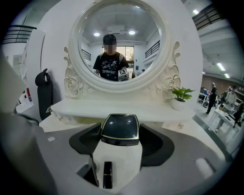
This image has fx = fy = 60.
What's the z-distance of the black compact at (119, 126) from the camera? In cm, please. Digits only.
10.0
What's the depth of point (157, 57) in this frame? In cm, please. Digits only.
21.6
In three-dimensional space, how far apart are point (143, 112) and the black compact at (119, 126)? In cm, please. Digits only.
12.8
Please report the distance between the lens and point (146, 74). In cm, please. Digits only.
22.0
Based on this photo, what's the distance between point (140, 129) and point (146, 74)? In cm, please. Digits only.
20.8
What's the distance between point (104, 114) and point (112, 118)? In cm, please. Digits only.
8.3
